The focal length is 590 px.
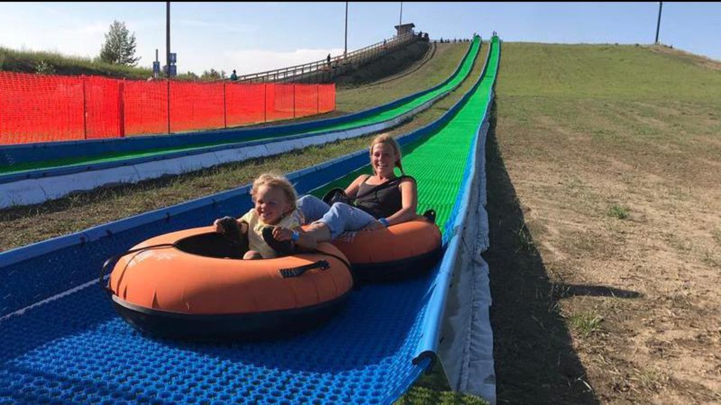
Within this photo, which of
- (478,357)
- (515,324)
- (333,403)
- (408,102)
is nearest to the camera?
(333,403)

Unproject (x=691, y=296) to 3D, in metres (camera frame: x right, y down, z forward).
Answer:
(2.26, 0.64, 4.04)

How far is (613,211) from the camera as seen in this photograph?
659 centimetres

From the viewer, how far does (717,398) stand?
2.71 m

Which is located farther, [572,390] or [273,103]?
[273,103]

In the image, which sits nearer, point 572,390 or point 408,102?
point 572,390

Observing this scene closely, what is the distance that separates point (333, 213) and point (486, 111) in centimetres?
1531

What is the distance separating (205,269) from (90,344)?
0.65 metres

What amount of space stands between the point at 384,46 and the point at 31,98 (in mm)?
38348

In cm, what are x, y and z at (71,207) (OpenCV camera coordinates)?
(-291, 5, 597)

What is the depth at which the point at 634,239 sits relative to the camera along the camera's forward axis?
5496 millimetres

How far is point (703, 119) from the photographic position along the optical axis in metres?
19.3

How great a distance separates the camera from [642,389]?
2.78 meters

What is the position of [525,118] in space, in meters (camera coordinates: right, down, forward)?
(5.13, -2.62, 18.45)

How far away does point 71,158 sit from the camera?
8766mm

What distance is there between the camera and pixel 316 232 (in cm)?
343

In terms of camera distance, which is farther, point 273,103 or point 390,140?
point 273,103

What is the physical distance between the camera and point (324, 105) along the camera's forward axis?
22062 mm

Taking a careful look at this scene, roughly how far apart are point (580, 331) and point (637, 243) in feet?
7.84

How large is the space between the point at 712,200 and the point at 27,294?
7.83 metres

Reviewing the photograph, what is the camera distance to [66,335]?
293 cm

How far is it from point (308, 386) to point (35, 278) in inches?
69.7

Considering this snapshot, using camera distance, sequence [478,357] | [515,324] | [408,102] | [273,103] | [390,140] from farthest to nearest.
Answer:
1. [408,102]
2. [273,103]
3. [390,140]
4. [515,324]
5. [478,357]
